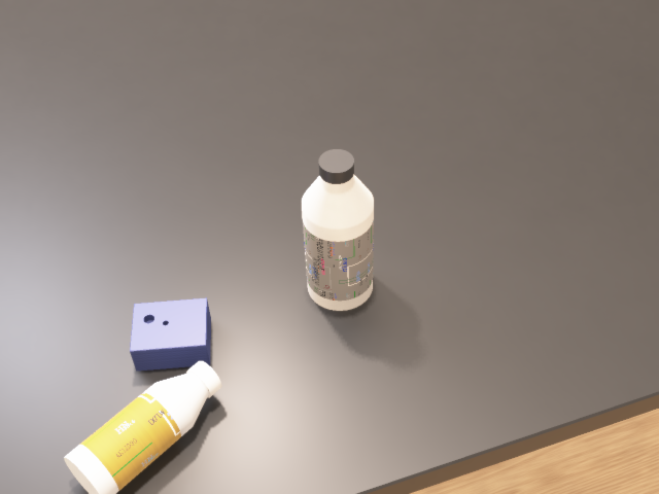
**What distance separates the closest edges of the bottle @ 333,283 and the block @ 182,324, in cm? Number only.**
9.7

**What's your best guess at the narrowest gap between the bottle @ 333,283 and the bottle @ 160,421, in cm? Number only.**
13.3

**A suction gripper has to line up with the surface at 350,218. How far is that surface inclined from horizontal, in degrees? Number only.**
59

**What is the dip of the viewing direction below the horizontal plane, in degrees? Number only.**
47

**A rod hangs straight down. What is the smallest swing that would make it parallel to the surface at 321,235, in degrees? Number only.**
0

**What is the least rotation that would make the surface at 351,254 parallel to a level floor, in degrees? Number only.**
90

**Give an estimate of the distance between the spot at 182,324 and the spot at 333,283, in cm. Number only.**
14.1

